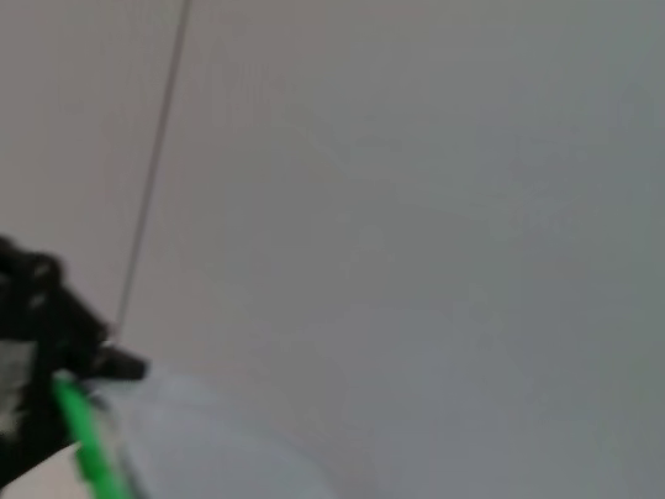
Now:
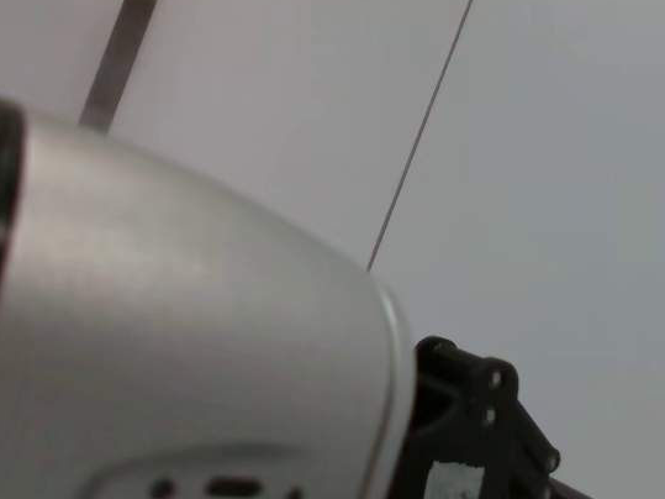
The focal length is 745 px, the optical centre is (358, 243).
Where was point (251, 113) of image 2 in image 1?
out of view
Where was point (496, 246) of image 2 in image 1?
[296, 103]
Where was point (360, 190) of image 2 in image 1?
[150, 60]
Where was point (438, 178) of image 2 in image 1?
[230, 38]
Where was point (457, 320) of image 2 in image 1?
[266, 185]
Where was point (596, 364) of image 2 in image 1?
[400, 208]
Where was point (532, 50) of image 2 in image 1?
out of view
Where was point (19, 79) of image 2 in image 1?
out of view
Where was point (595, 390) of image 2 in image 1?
[401, 233]
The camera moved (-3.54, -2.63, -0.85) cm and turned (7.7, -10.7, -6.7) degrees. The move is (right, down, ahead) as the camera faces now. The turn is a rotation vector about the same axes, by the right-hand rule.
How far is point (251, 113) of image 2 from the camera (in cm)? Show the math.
Match in image 1: out of view, so can't triangulate
Depth ≈ 67.5 cm
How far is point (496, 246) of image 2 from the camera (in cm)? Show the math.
Match in image 1: (296, 103)
Lens distortion: small
With the camera's turn undone = (296, 103) rotated by (-7.7, 10.7, 6.7) degrees = (446, 206)
Shift in x = 446 - 496 = -50 px
Pixels from centre = 446 - 358 = 88 px
Depth = (focal length * move right - pixels from centre * move ahead) / shift = (745 * (-3.54) - 88 * (-0.85)) / (-50) = (-2637.3 - (-74.8)) / (-50) = -2562.5 / (-50) = 51.2 cm
